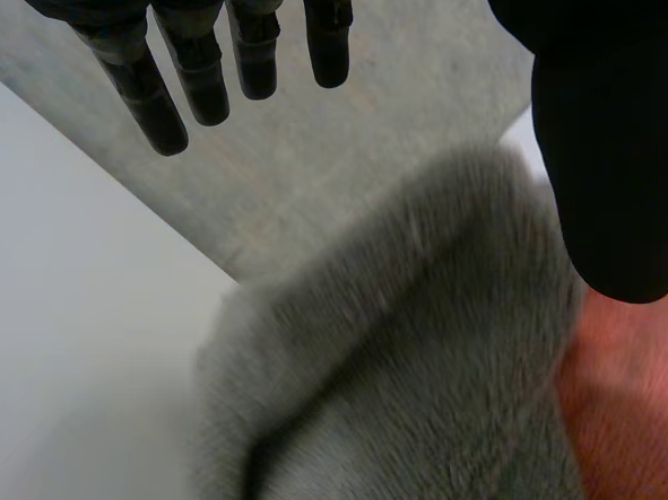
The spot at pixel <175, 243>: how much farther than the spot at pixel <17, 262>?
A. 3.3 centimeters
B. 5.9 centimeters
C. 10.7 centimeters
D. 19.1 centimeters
C. 10.7 centimeters
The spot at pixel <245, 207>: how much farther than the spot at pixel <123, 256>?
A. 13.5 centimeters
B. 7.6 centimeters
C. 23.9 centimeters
B. 7.6 centimeters
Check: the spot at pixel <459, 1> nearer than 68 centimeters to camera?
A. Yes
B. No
A. Yes
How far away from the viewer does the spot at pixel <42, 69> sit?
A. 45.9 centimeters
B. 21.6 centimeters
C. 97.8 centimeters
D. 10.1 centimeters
A. 45.9 centimeters
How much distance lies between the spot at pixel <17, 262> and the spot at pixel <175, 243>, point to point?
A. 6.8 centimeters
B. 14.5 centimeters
B. 14.5 centimeters
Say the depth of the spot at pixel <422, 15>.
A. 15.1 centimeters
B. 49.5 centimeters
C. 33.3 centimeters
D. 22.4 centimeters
B. 49.5 centimeters
